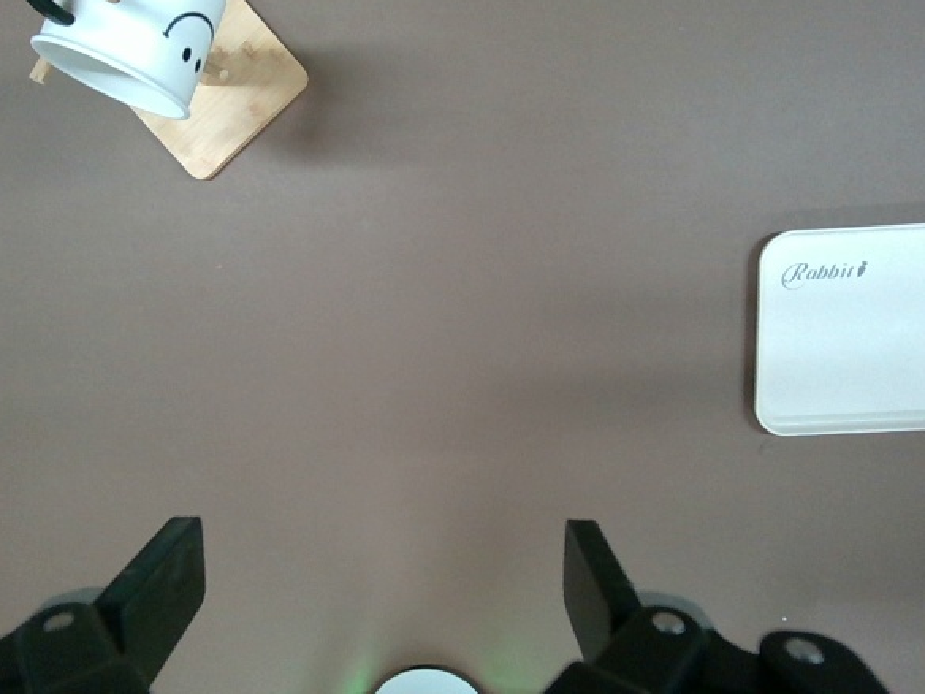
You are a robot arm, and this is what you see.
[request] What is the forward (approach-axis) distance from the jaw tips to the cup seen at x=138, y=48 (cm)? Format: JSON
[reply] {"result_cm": 20.4}
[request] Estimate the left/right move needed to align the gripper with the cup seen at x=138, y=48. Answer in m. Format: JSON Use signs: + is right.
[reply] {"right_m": -0.154}
